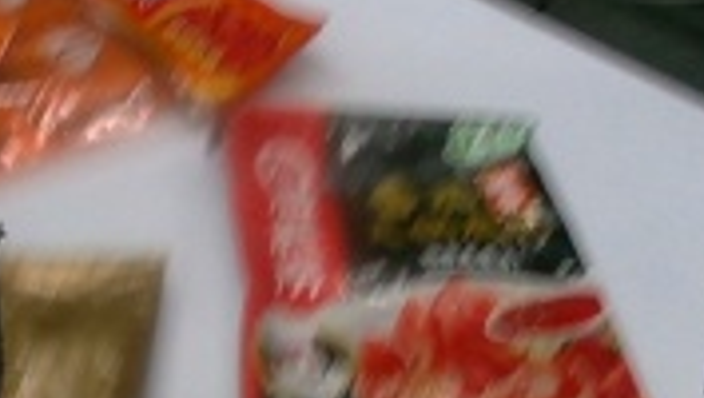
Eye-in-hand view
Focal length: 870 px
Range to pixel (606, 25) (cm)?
Maybe 190 cm.
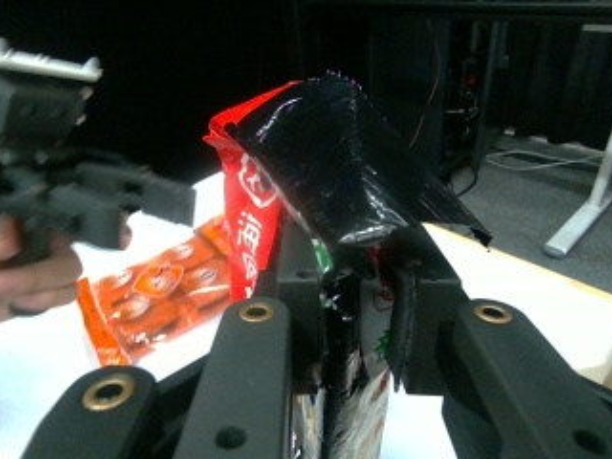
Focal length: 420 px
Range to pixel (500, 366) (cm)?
Maybe 6 cm.
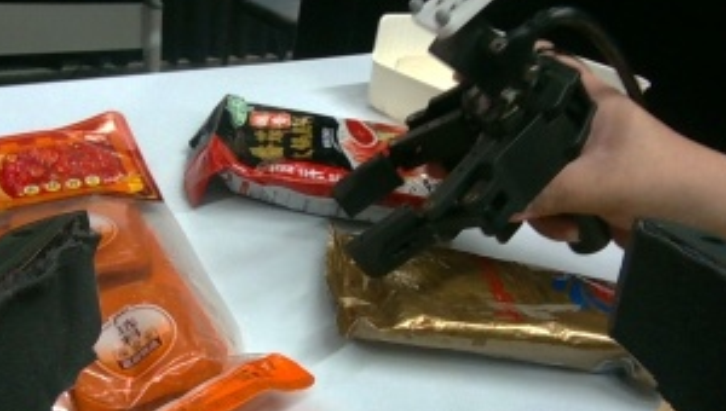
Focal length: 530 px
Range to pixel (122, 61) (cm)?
Maybe 220 cm.
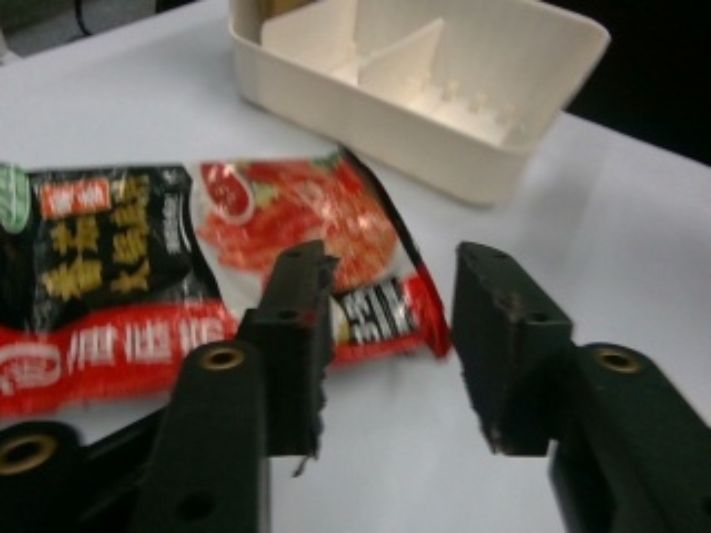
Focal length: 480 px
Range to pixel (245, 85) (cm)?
Maybe 35 cm.
